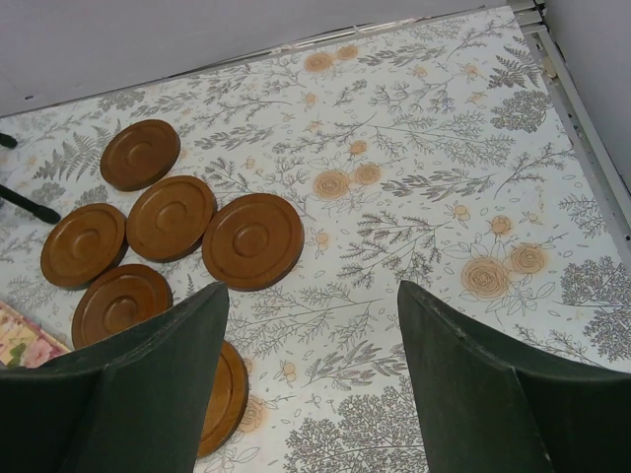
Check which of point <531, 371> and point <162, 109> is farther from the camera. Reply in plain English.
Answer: Point <162, 109> is farther.
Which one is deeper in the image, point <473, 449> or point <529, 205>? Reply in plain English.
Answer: Point <529, 205> is the farther one.
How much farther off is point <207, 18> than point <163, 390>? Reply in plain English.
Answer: Around 0.444 m, I think.
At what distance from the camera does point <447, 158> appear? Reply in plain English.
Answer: The depth is 0.405 m.
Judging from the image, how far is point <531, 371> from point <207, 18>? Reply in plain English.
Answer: 0.603 m or so.
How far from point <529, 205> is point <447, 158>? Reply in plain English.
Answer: Best guess: 0.094 m.
